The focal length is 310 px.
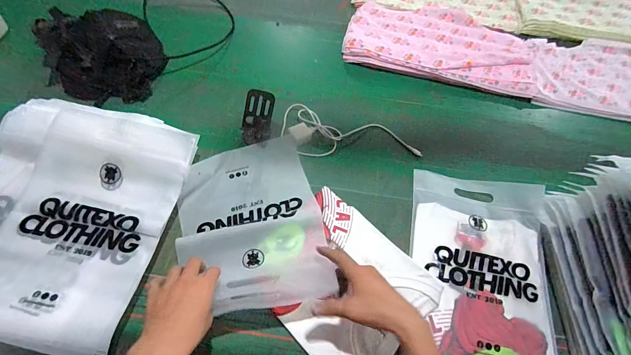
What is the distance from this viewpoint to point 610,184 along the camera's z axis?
1.552 ft

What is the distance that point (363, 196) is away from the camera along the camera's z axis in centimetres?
62.9

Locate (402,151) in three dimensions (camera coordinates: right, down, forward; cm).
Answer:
(19.1, -5.8, 68.8)

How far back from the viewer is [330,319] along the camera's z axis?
1.645 ft

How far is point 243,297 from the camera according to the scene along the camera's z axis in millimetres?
475

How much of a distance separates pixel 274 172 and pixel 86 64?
1.632 ft

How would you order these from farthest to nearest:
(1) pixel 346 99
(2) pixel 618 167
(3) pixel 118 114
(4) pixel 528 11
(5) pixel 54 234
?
(4) pixel 528 11 → (1) pixel 346 99 → (3) pixel 118 114 → (5) pixel 54 234 → (2) pixel 618 167

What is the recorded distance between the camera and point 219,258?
20.66 inches

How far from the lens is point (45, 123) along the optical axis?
0.58m

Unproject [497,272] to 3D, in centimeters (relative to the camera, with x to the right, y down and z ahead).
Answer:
(31.6, 16.6, 54.5)

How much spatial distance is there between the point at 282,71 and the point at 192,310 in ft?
1.96

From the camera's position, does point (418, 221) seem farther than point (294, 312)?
Yes

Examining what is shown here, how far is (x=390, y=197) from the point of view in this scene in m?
0.63

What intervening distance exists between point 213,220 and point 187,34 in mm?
538

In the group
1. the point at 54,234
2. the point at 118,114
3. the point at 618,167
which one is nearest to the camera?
the point at 618,167

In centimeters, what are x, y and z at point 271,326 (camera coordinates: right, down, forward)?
(-7.2, 24.5, 51.7)

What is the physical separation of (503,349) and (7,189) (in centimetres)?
87.5

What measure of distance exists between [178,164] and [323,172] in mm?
276

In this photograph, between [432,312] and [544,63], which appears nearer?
[432,312]

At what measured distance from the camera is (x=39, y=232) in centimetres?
53.0

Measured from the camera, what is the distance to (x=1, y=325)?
1.548ft

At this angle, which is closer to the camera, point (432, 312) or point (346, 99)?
point (432, 312)

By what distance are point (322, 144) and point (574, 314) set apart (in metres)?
0.53
